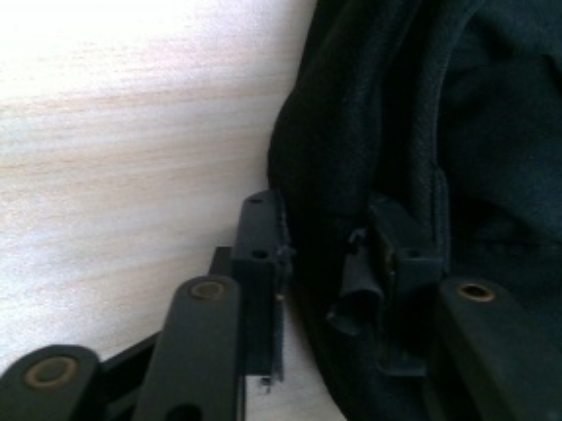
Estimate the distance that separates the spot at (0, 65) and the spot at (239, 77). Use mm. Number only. 63
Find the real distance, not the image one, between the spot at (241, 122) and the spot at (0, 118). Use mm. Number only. 64
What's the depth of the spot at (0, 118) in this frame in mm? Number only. 110
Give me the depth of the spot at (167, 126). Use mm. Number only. 123
